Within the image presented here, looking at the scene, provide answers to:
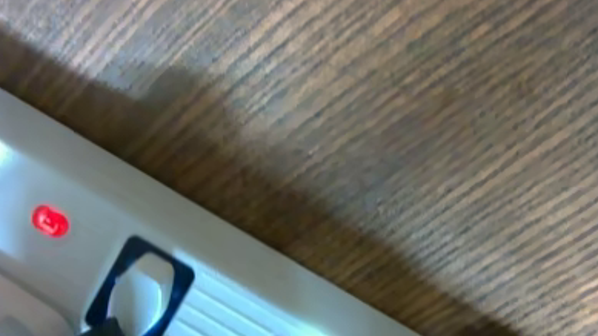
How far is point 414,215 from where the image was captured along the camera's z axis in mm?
100

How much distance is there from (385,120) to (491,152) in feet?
0.070

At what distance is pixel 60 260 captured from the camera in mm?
104

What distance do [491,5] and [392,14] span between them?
18 millimetres

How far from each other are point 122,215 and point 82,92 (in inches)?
1.30

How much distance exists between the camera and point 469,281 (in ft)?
0.328

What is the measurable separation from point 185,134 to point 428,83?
0.174ft

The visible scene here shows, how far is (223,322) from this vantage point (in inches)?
3.79

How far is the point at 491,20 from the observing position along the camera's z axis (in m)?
0.085

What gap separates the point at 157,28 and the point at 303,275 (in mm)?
59

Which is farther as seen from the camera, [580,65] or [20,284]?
[20,284]

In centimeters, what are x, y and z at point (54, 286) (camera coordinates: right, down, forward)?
(-4.7, 2.3, 10.4)

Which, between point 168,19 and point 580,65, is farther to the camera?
point 168,19

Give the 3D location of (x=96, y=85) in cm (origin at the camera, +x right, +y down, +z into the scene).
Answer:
(-4.3, -1.8, 11.5)

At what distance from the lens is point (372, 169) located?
10.0 centimetres

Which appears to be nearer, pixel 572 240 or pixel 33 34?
pixel 572 240

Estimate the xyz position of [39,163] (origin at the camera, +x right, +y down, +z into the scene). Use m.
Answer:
(-0.051, -0.001, 0.106)

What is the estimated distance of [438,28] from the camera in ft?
0.289

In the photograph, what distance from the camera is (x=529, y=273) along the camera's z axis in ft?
0.313

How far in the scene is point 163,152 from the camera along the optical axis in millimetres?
114

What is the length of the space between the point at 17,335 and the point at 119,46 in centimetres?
5.8
